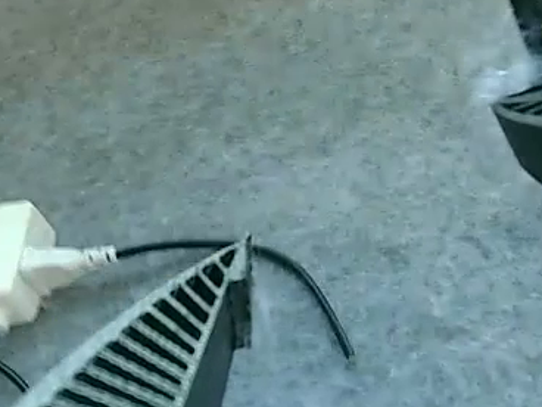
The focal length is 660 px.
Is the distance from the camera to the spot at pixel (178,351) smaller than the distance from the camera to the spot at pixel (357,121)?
Yes
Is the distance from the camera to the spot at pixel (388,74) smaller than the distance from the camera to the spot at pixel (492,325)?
No
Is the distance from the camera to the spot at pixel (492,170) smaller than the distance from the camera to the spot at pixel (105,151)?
Yes
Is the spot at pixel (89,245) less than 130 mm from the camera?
No
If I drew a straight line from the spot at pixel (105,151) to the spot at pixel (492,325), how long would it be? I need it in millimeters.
I get 205 mm.
